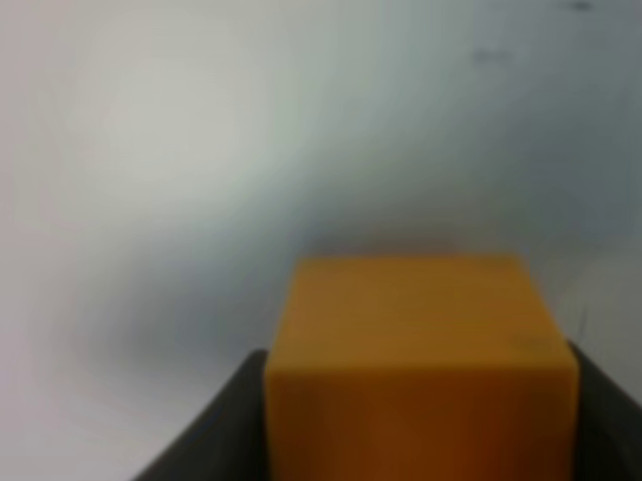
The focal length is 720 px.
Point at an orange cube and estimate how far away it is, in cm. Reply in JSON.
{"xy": [419, 371], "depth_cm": 10.0}
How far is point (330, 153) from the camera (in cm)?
13.1
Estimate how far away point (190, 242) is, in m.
0.13
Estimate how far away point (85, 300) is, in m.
0.14
